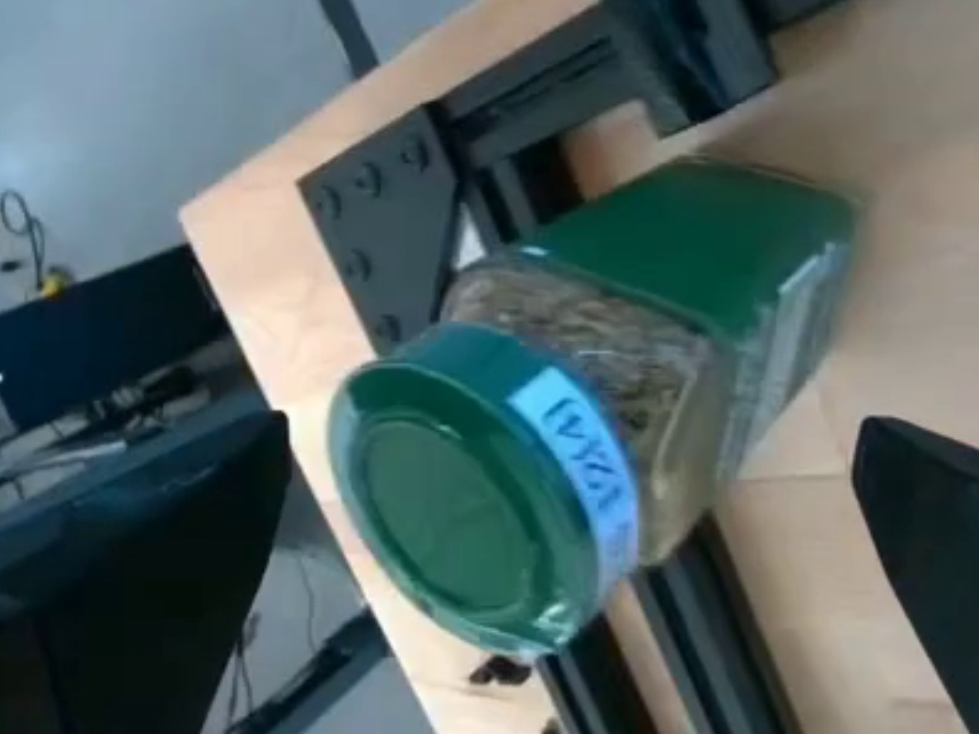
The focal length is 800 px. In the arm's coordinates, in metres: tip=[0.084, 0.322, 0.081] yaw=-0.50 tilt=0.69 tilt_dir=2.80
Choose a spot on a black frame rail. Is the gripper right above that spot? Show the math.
Black frame rail: pixel (681, 16)
Spot straight below the gripper: (561, 459)
Error right in the picture ~ -0.019 m, after correcting for the viewing angle (in raw pixels, the point is right of the landing spot)
Error up in the picture ~ 0.052 m
Picture right, in the arm's axes = (cos(yaw), sin(yaw)) = (cos(-0.50), sin(-0.50)) = (0.878, -0.479)
Picture up, in the arm's axes = (-sin(yaw), cos(yaw)) = (0.479, 0.878)
Move = error right * picture right + error up * picture up = -0.019 * (0.878, -0.479) + 0.052 * (0.479, 0.878) = (0.008, 0.055) m
New position = tip + move = (0.084, 0.322) + (0.008, 0.055) = (0.092, 0.377) m
Length of the move = sqrt(0.008**2 + 0.055**2) = 0.056 m
Lined up (within 0.02 m)? 0.056 >= 0.02, so no
